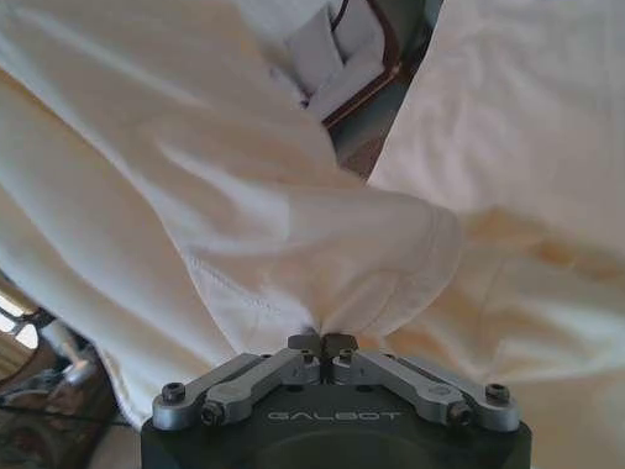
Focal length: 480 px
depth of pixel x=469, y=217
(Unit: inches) 20.7
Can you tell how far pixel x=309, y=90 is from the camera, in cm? 356.3
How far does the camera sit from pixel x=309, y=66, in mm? 3452
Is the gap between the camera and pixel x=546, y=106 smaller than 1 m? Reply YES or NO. YES
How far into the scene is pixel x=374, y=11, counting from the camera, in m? 2.568
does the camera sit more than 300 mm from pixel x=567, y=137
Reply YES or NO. YES
